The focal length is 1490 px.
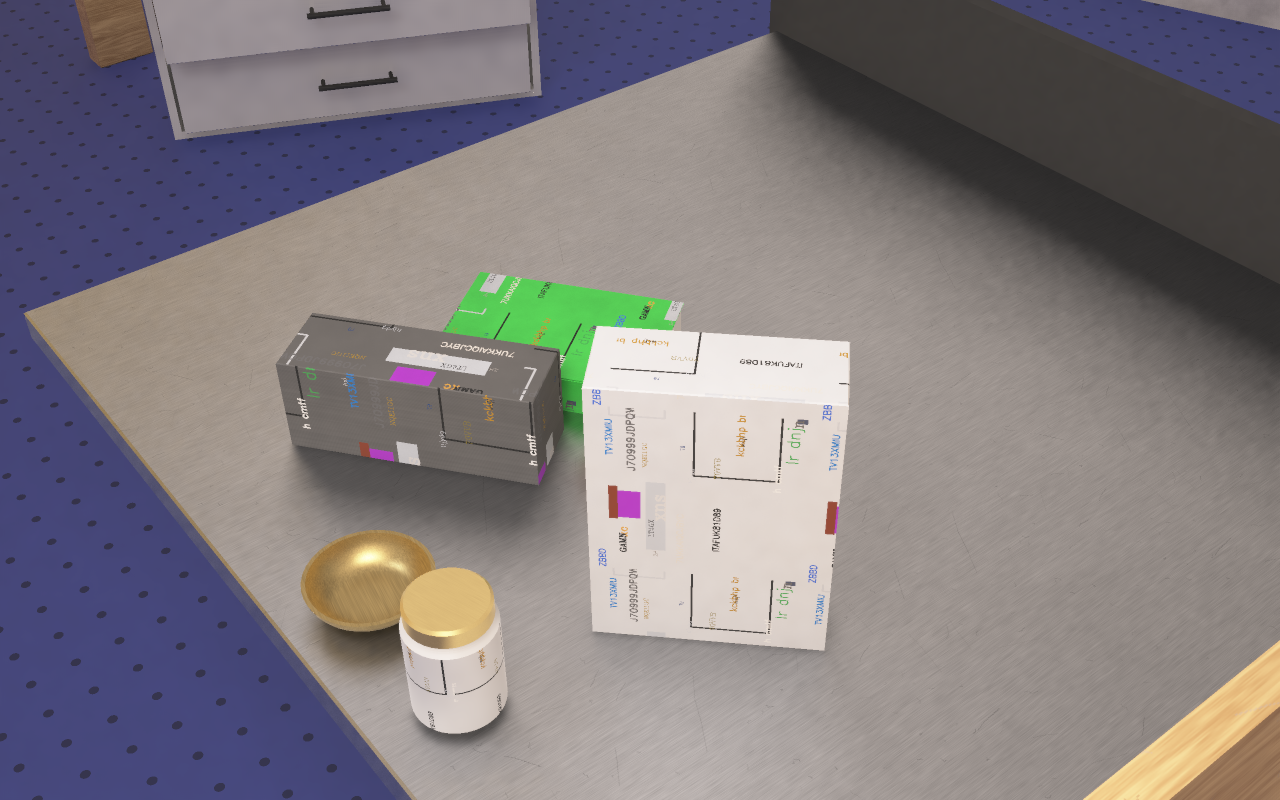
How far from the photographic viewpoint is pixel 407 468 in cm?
114.6

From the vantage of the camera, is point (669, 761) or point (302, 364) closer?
point (669, 761)

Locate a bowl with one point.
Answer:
(363,578)

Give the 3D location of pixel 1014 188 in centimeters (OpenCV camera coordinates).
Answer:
(36.5, -20.6, 145.6)

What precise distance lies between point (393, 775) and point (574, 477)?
11.47 inches

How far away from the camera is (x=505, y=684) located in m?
0.95

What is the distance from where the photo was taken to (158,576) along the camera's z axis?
195.4 centimetres

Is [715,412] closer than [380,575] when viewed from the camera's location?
Yes

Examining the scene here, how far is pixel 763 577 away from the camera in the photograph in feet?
3.15

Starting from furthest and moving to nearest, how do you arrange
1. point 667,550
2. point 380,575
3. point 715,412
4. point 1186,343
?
point 1186,343, point 380,575, point 667,550, point 715,412

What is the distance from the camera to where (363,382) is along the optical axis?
3.632 ft

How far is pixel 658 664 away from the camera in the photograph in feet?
3.25

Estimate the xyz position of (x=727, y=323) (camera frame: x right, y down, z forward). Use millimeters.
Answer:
(75, -66, 1288)

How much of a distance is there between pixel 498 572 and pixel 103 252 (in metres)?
1.75

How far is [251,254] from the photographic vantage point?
1379 millimetres

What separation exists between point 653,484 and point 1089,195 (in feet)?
2.36

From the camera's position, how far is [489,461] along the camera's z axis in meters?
1.12

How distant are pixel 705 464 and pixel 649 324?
34.3cm
